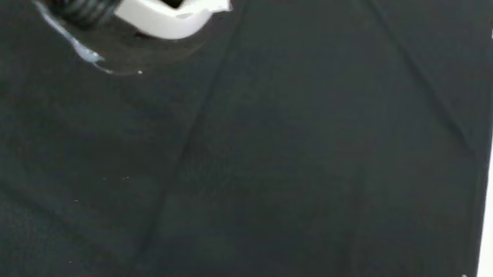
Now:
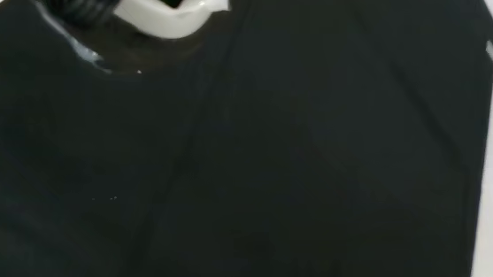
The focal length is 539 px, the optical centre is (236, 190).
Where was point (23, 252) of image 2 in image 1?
[34, 228]
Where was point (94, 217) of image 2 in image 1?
[105, 195]
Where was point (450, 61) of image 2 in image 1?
[456, 48]
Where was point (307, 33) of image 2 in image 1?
[316, 15]
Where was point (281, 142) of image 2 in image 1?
[290, 125]
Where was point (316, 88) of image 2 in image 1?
[325, 72]
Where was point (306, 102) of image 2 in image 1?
[315, 85]
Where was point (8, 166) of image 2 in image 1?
[18, 141]
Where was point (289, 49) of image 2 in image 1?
[299, 30]
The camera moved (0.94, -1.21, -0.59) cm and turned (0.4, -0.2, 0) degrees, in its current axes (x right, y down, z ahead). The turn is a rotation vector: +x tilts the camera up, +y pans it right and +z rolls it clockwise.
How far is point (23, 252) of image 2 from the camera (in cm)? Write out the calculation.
Same point in image 1: (34, 228)
Lens distortion: small
With the camera's turn undone = (34, 228) rotated by (-0.4, 0.2, 0) degrees = (36, 232)
Parallax in y = 232 - 252 = -20 px
Pixels from centre = 232 - 190 = 42 px
Depth = (focal length * move down - pixels from centre * move ahead) / parallax = (539 * (-1.21) - 42 * (-0.59)) / (-20) = (-652.19 - (-24.78)) / (-20) = -627.41 / (-20) = 31.4 cm
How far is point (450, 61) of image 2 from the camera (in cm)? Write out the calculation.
Same point in image 1: (456, 48)
Lens distortion: small
With the camera's turn undone = (456, 48) rotated by (-0.4, 0.2, 0) degrees = (458, 52)
Parallax in y = 52 - 61 = -9 px, too small to triangulate
Depth ≈ 77.8 cm
